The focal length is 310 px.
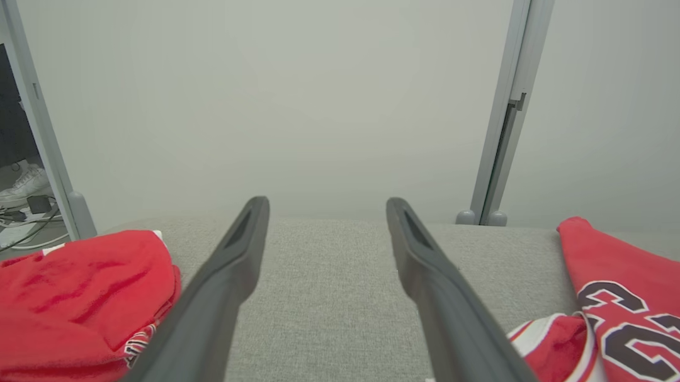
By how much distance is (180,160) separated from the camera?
69.7 centimetres

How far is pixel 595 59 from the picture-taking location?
55.0 cm

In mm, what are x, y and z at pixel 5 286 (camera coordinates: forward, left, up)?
(226, 263, -76)

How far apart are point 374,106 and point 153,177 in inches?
21.29

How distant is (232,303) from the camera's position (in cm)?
7.1

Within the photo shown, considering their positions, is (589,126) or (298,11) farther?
(589,126)

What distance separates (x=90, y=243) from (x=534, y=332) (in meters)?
0.373

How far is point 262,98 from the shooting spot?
62.4cm

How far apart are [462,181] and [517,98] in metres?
0.195

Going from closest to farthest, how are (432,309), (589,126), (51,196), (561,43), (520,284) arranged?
1. (432,309)
2. (520,284)
3. (561,43)
4. (589,126)
5. (51,196)

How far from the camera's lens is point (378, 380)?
210mm

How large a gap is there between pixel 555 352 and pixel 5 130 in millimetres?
1716

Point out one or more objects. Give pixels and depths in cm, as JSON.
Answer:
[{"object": "pale wall", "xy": [313, 94], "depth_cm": 61.4}, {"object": "white shoe", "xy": [22, 185], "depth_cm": 109.9}, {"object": "grey post", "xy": [514, 94], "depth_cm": 59.5}]

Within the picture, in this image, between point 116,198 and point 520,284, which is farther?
point 116,198

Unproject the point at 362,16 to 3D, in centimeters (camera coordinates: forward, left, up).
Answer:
(54.9, -4.1, 31.6)

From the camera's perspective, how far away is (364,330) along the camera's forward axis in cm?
24.8

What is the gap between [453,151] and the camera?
644mm

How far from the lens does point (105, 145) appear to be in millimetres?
692
